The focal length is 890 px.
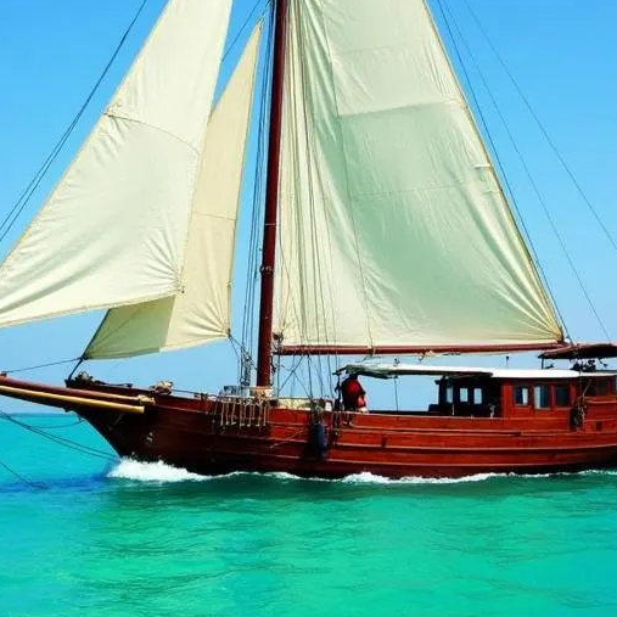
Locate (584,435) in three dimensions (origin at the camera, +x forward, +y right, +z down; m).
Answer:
(28.72, 8.86, 4.02)

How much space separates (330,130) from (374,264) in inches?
180

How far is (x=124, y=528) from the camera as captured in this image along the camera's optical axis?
18.7m

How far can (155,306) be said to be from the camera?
984 inches

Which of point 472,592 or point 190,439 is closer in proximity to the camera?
point 472,592

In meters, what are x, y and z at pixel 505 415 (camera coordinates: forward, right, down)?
(27.18, 5.98, 3.21)

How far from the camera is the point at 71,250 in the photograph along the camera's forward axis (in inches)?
878

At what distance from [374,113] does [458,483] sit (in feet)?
38.2

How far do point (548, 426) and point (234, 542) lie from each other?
14.1 metres

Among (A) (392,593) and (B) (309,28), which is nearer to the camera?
(A) (392,593)

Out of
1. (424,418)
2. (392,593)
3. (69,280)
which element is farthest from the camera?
(424,418)

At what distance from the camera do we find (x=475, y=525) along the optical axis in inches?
739

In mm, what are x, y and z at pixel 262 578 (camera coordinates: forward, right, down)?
(13924, -685, 4035)

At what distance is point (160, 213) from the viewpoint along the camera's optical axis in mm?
23896

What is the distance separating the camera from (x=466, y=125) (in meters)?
27.5

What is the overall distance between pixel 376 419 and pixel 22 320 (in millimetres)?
10039

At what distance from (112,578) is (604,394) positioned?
66.3 ft

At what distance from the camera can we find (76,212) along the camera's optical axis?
22426 millimetres

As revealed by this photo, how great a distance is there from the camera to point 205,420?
81.7ft

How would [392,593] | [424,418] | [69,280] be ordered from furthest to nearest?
[424,418], [69,280], [392,593]

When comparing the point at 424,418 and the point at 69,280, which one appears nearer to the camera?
the point at 69,280

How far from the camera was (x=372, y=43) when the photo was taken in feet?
92.0

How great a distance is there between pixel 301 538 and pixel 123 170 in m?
10.9
